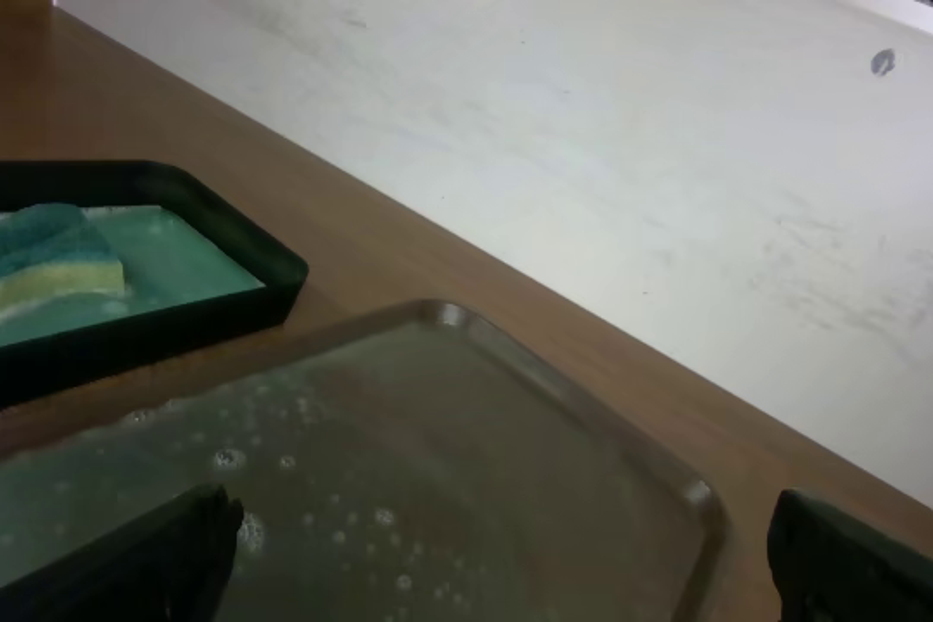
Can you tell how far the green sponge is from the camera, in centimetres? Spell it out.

thirty-three centimetres

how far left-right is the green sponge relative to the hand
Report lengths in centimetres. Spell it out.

left: twenty-seven centimetres

